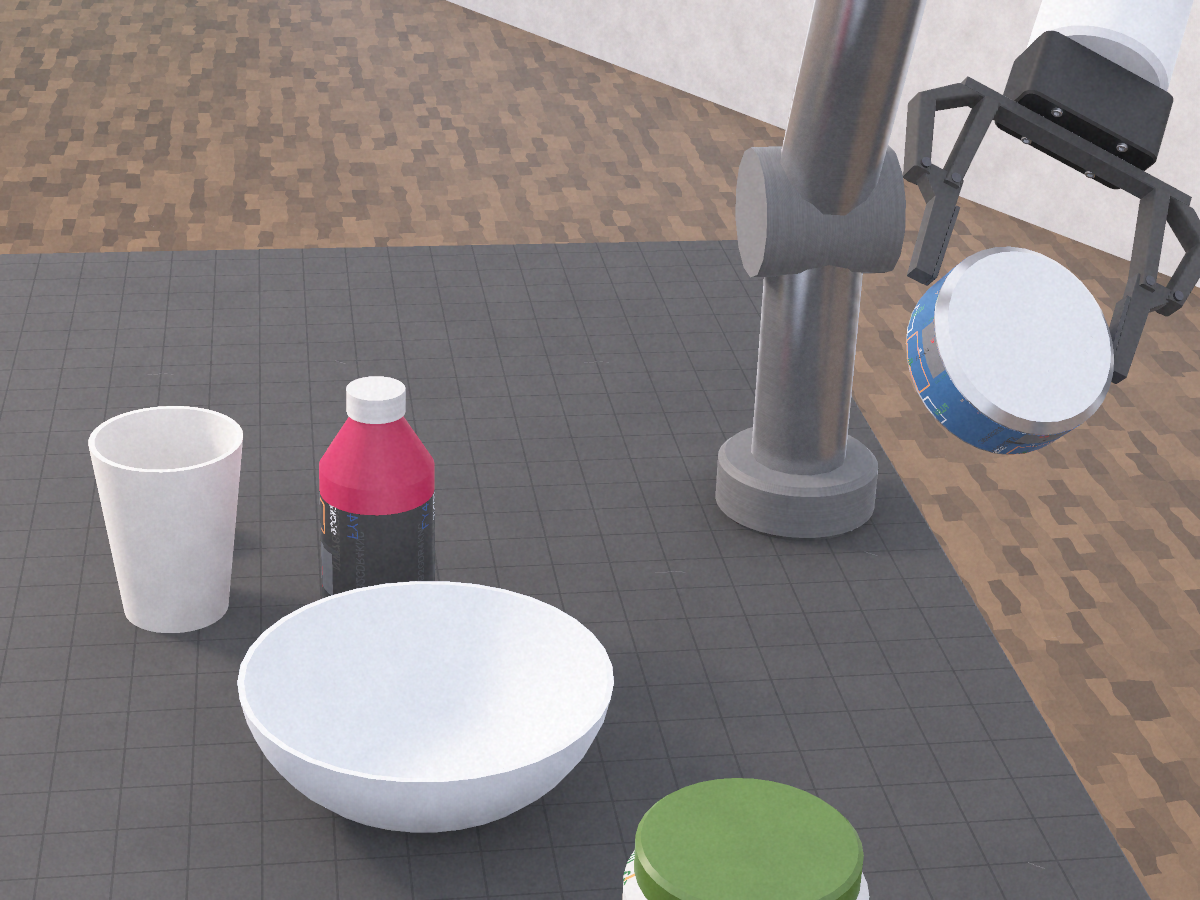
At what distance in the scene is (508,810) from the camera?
3.142ft

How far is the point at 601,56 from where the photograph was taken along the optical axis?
15.265 feet

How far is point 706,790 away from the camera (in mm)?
798

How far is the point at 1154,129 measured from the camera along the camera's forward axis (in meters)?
0.952

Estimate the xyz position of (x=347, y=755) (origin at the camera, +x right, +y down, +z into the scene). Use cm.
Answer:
(-12.2, 14.8, 103.2)

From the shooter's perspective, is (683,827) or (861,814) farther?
(861,814)

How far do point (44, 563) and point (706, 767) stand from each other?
1.339 ft

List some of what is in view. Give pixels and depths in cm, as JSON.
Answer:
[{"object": "cup", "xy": [170, 512], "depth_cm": 109.6}, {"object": "bottle", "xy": [376, 494], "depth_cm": 108.0}]

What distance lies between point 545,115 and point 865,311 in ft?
3.680

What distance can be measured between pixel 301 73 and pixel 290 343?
3.106 m

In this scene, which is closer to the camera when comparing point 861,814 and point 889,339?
point 861,814

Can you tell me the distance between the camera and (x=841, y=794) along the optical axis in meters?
1.025

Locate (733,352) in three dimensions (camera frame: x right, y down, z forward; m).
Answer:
(0.094, -0.069, 1.502)

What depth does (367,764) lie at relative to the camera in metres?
1.027

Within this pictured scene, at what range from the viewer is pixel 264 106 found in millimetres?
4267

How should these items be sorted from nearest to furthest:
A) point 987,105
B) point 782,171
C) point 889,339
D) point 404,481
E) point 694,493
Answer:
point 987,105, point 404,481, point 782,171, point 694,493, point 889,339

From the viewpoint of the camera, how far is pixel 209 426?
3.769 feet

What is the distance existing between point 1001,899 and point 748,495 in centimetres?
35.4
